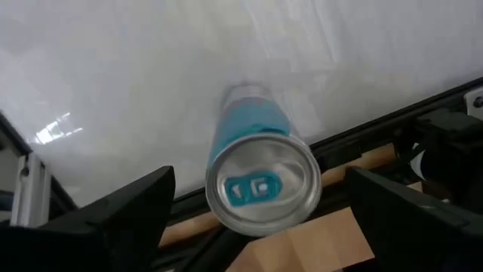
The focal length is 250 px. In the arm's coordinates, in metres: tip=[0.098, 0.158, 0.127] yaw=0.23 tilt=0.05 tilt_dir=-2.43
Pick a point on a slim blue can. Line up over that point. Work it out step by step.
Slim blue can: pixel (260, 181)
Going straight down, the gripper lands at: (263, 178)
Gap right in the image ≈ -0.001 m
Gap up in the image ≈ -0.002 m
Image right, in the arm's axes = (cos(yaw), sin(yaw)) = (cos(0.23), sin(0.23)) = (0.974, 0.228)
Image up, in the arm's axes = (-sin(yaw), cos(yaw)) = (-0.228, 0.974)
Move = gap right × image right + gap up × image up = -0.001 × (0.974, 0.228) + (-0.002) × (-0.228, 0.974) = (-0.001, -0.002) m
Target = tip + move = (0.098, 0.158) + (-0.001, -0.002) = (0.097, 0.156) m
Length of the move = √((-0.001)² + (-0.002)²) = 0.002 m
Lined up before the move (within 0.02 m)? 0.002 < 0.02, so yes
